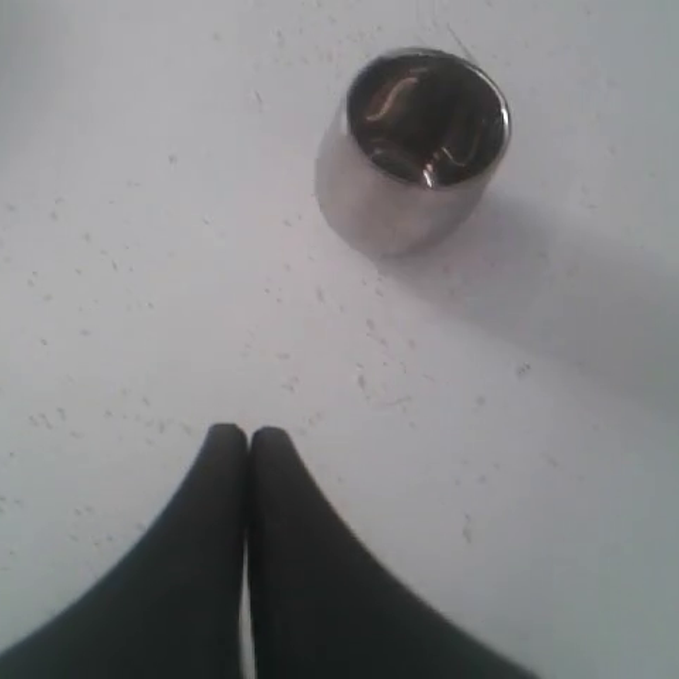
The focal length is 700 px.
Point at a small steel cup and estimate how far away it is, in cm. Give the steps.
Position in the image: (418, 137)
Edge pixels: (358, 246), (460, 58)
Span in pixels = √((460 - 358)² + (246 - 58)²) = 214 px
Actual span ≈ 9.1 cm
Depth = focal length × actual span / span in pixels = 700 × 9.1 / 214 = 29.8 cm
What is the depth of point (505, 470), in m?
0.311
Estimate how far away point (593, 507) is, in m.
0.307
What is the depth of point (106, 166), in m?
0.360
